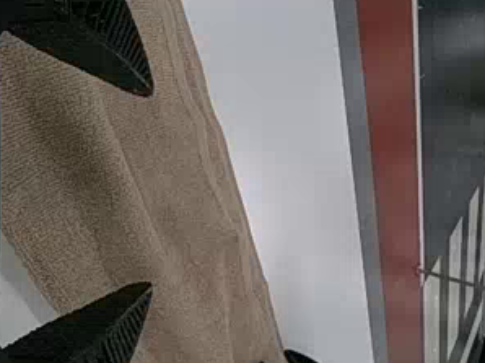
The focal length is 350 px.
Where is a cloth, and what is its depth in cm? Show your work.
Location: (122, 210)
Opposite edges: (14, 248), (235, 183)
Size in the image = √((235 - 14)² + (248 - 183)²) = 230 px
Actual size ≈ 16.0 cm
Distance from the camera = focal length · actual size / size in the image = 350 · 16.0 / 230 = 24.3 cm
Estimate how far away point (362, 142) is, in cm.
226.4
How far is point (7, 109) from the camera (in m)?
0.180
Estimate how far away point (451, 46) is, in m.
3.448
